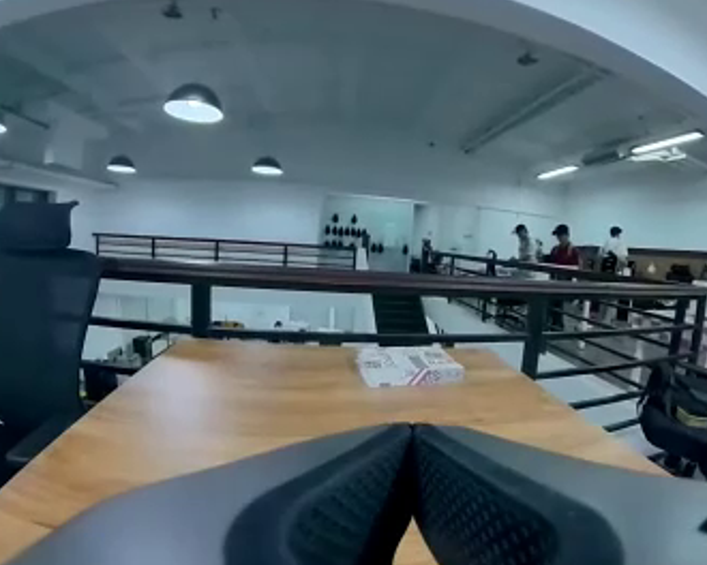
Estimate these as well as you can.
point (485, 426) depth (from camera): 0.58 meters
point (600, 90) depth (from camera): 4.03 meters
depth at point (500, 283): 1.24 meters
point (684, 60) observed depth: 1.37 meters
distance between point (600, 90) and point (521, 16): 4.50 meters
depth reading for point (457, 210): 7.45 meters
